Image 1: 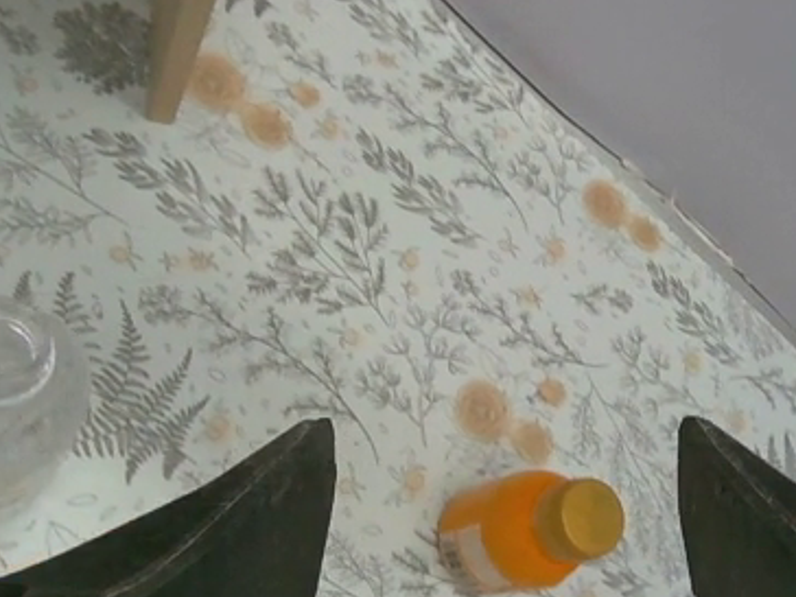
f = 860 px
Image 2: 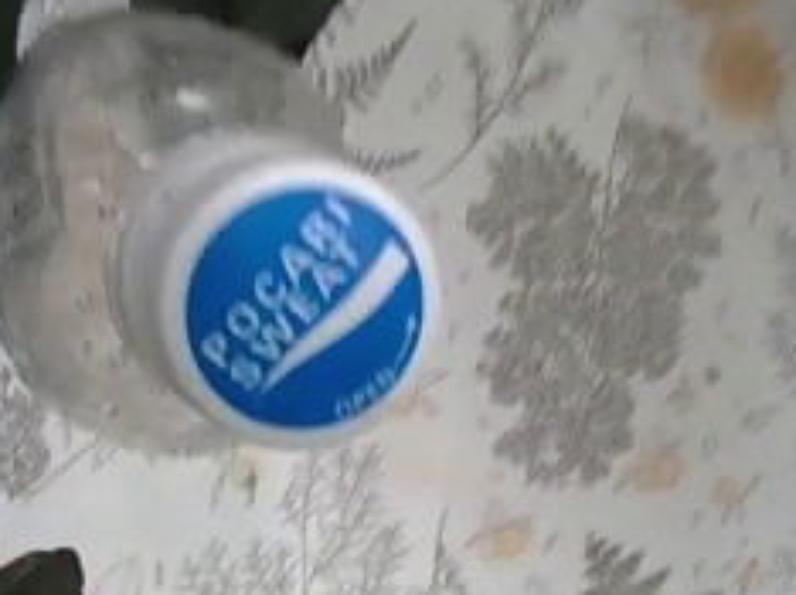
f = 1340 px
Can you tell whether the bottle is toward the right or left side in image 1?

right

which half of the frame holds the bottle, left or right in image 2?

left

